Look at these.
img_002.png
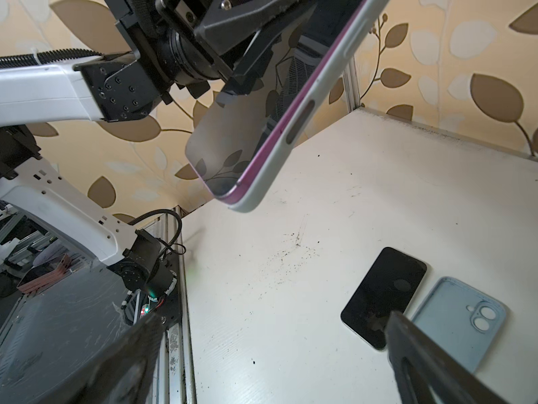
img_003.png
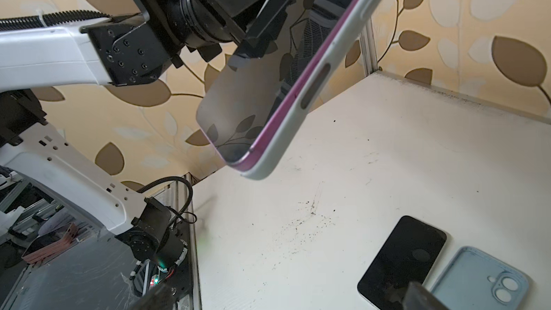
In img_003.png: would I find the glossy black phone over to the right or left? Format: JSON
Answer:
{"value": "right"}
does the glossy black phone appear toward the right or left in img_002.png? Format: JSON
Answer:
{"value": "right"}
